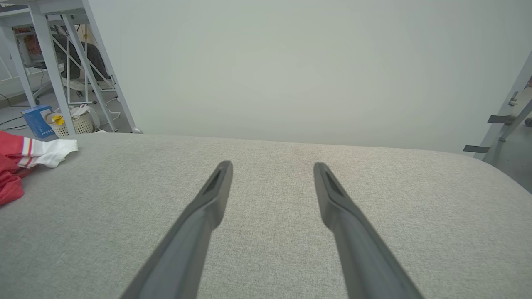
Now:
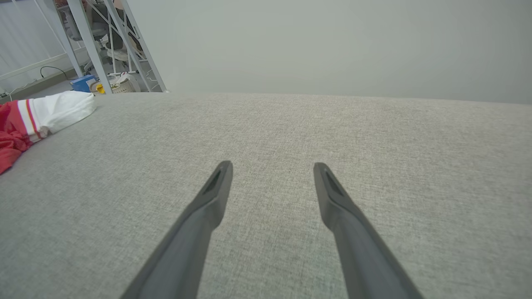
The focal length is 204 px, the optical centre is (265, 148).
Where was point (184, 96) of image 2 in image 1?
[165, 140]
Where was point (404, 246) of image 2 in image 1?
[286, 218]
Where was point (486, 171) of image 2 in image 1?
hidden
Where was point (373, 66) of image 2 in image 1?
[299, 119]
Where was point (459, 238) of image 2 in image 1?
[310, 213]
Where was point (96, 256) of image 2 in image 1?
[130, 238]
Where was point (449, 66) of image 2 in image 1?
[344, 121]
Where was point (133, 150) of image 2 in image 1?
[136, 180]
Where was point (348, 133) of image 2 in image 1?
[272, 167]
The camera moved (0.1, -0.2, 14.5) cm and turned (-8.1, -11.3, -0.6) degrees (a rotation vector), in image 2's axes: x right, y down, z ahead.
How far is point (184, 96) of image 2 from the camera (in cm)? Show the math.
Same point in image 1: (165, 140)
Lens distortion: small
Without the rotation = (165, 140) rotated by (8.1, 11.3, 0.6) degrees = (210, 112)
Disparity in x = 210 - 184 = 26 px
Pixels from centre = 210 - 265 = -55 px
Depth = (focal length * move right - pixels from centre * move ahead) / disparity = (204 * 0.1 - (-55) * 14.5) / 26 = (20.4 - (-797.5)) / 26 = 817.9 / 26 = 31.5 cm
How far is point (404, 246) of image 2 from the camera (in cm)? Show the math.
Same point in image 1: (286, 218)
Lens distortion: small
Without the rotation = (286, 218) rotated by (8.1, 11.3, 0.6) degrees = (326, 190)
Disparity in x = 326 - 404 = -78 px
Pixels from centre = 326 - 265 = 61 px
Depth = (focal length * move right - pixels from centre * move ahead) / disparity = (204 * 0.1 - 61 * 14.5) / (-78) = (20.4 - 884.5) / (-78) = -864.1 / (-78) = 11.1 cm
